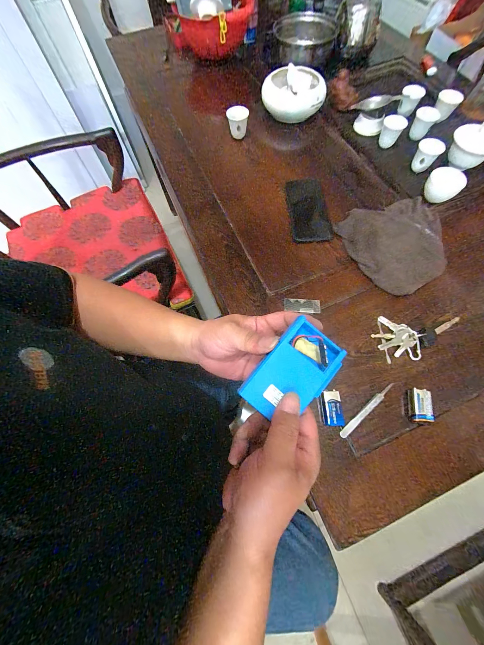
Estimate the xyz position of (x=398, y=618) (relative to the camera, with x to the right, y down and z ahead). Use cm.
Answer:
(46.0, 86.8, 71.3)

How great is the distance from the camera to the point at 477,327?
396mm

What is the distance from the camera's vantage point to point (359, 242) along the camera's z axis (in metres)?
0.442

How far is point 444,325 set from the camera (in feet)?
1.278

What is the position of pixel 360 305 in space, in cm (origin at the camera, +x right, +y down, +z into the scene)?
(20.3, -2.9, 41.6)

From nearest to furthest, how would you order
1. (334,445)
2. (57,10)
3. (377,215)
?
(334,445) < (377,215) < (57,10)

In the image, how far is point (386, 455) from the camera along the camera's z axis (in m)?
0.328

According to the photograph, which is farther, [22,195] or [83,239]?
[22,195]

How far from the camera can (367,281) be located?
16.90 inches

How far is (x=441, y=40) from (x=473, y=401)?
1.405 metres

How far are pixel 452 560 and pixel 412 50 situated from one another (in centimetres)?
189.2

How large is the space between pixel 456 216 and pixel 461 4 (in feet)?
3.620

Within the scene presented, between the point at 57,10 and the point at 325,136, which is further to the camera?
the point at 57,10

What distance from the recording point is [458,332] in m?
0.390

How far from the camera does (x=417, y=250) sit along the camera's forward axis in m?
0.416

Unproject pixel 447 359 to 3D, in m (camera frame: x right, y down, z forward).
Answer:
(0.319, 0.058, 0.376)

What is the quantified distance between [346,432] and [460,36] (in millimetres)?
1581

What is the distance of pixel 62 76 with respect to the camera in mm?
1064

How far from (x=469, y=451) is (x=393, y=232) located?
0.350 meters

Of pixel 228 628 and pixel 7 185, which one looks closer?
pixel 228 628

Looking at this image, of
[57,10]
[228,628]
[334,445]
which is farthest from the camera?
[57,10]

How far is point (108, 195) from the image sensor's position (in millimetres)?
873

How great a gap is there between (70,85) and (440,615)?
2.429m
